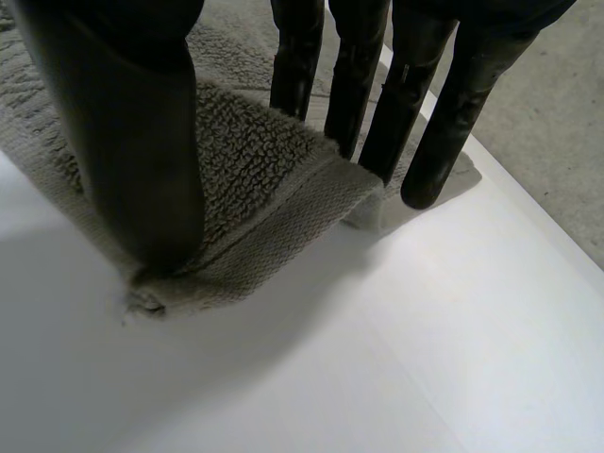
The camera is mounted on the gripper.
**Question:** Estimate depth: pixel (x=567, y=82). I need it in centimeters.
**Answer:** 51.7 cm.

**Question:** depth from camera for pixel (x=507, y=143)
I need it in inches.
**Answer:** 22.7 in.

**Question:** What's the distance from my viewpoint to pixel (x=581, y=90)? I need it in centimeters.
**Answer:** 51.0 cm.

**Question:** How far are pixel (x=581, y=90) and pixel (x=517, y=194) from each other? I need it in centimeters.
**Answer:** 16.4 cm.

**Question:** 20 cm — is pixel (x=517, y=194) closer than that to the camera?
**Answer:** No.

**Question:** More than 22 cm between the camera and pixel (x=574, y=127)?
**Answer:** Yes.

